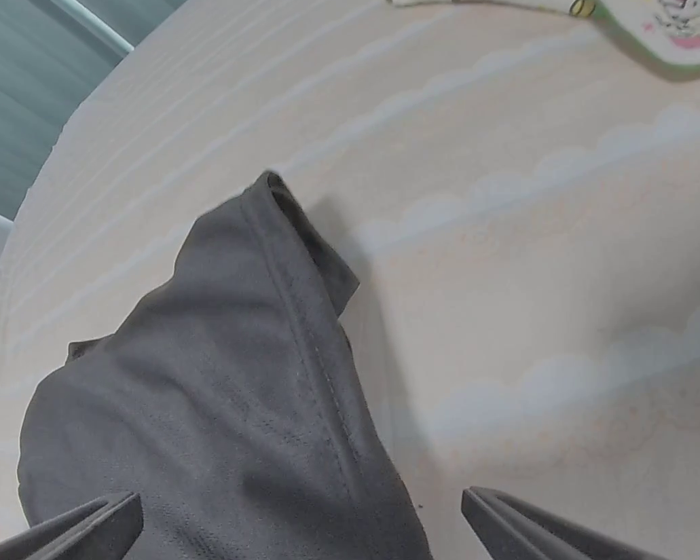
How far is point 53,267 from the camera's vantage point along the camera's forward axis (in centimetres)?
37.7

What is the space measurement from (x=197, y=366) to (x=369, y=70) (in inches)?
8.09

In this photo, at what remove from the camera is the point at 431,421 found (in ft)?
0.375

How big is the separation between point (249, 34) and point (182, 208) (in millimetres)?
266

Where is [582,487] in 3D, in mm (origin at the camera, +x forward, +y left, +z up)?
(86, -72, -59)

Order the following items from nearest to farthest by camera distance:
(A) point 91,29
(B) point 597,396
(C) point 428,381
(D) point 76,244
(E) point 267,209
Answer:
(B) point 597,396 < (C) point 428,381 < (E) point 267,209 < (D) point 76,244 < (A) point 91,29

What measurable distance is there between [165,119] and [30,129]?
1.763m

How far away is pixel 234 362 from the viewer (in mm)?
136

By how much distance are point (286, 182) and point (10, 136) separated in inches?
83.83

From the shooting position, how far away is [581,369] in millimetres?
101

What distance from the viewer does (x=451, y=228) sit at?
14.3 cm

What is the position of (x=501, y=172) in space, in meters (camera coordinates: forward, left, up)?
(0.143, -0.064, 0.045)

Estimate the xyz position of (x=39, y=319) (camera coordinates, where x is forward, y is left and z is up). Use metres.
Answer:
(0.339, 0.392, -0.040)

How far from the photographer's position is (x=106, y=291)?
10.30 inches

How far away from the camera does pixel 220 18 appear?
484 mm

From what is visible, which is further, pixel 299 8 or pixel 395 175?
pixel 299 8

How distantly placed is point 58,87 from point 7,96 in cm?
28.8

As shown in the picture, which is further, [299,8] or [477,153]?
[299,8]

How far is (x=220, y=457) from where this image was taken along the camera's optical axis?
0.401 ft

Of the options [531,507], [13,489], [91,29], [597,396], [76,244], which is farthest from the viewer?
[91,29]

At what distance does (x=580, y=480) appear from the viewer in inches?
3.43

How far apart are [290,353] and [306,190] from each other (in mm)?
99

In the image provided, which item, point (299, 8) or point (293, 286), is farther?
point (299, 8)
